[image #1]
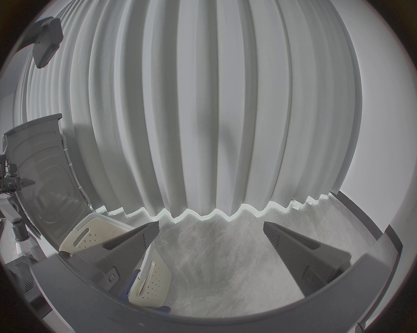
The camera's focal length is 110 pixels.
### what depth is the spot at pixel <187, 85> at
That's 44.8 centimetres.

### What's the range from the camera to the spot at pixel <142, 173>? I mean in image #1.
About 60.1 centimetres from the camera.

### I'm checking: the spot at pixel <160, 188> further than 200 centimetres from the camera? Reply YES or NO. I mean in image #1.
NO

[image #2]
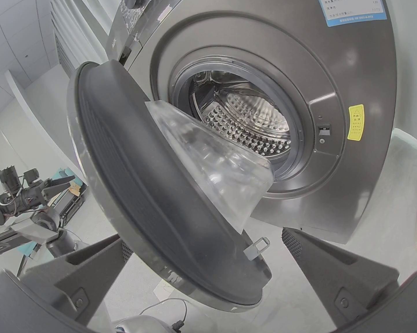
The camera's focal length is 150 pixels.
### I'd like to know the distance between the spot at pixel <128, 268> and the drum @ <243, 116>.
Looks like 104.1 centimetres.

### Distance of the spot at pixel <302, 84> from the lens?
15.6 centimetres, roughly.

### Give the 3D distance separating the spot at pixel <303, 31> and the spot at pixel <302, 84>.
approx 6.7 centimetres

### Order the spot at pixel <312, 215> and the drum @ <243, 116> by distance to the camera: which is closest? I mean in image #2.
The spot at pixel <312, 215> is the nearer one.

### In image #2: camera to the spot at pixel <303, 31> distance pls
Somewhere near 10.4 centimetres.

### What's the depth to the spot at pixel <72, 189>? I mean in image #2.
Looks like 177.8 centimetres.

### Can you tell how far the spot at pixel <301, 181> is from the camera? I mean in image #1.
71.4 centimetres.

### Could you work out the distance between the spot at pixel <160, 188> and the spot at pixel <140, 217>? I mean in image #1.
About 33.1 centimetres apart.

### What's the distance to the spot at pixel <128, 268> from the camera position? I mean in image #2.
74.9 centimetres, roughly.

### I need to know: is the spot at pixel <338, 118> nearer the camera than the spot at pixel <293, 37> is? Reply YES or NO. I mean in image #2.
NO

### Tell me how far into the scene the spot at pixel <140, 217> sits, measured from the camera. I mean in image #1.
Somewhere near 75.9 centimetres.

